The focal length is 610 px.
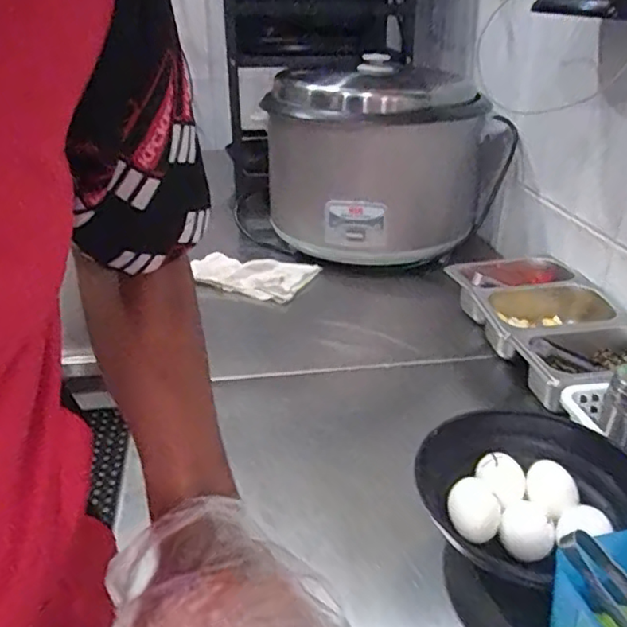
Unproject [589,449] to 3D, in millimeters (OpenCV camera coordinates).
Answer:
(235, 117, 523)

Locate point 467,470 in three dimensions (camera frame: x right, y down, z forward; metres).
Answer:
(0.128, 0.131, 0.509)

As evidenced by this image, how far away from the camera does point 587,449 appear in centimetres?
52.5

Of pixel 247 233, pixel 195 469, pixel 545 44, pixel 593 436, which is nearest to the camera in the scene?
pixel 195 469

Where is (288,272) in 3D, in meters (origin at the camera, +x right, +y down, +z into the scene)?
(-0.039, -0.064, 0.956)

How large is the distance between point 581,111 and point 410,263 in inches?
12.99

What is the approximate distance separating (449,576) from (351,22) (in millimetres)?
1093

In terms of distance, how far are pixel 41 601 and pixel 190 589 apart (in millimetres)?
108

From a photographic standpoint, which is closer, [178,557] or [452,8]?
[178,557]

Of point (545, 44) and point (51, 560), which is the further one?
point (545, 44)

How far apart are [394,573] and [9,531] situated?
314 mm

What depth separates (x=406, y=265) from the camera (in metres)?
1.006

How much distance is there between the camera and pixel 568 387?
0.602 meters

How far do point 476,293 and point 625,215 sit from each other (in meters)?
0.216

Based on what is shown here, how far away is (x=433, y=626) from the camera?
0.451 meters

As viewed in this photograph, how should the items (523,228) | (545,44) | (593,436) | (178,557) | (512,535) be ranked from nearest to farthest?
(178,557) < (512,535) < (593,436) < (545,44) < (523,228)

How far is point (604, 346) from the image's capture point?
0.715 meters

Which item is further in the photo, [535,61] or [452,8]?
[452,8]

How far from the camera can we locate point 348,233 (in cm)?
93.6

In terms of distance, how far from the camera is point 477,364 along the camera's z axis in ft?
2.491

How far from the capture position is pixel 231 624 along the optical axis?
254 mm

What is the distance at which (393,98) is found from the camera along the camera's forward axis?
36.14 inches

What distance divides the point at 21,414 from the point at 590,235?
0.758m
